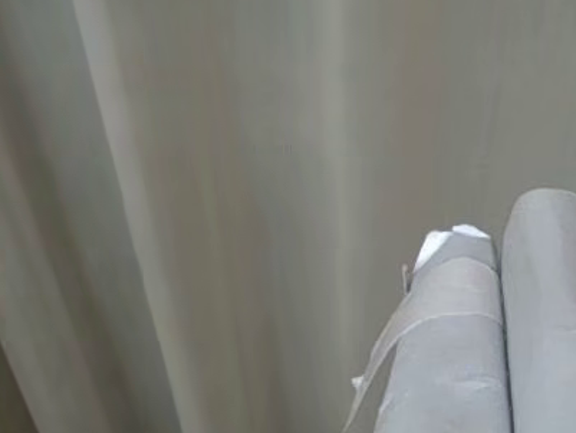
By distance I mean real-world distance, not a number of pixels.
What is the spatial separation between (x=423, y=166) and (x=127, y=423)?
399 millimetres

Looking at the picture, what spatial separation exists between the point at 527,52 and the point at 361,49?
0.106m

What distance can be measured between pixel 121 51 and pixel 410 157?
20.2 centimetres

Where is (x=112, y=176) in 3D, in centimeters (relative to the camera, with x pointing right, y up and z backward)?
(-12.3, 2.6, -69.5)

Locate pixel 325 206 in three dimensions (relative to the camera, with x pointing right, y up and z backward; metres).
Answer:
(0.030, 0.006, -0.677)

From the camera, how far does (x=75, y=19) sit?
2.063ft

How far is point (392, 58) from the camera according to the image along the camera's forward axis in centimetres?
59.5

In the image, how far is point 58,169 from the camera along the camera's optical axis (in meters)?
0.708

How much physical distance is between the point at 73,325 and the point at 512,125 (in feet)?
1.295

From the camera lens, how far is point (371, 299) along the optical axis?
72.4cm

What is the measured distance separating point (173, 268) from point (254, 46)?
18.3 centimetres

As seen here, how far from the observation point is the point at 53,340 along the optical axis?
2.540 ft

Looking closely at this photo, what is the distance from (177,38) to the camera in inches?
24.32

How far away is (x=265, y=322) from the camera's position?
765mm

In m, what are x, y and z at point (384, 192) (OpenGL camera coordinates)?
(0.072, 0.016, -0.669)

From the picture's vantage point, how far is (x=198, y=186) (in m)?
0.681

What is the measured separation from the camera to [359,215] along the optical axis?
0.686 meters
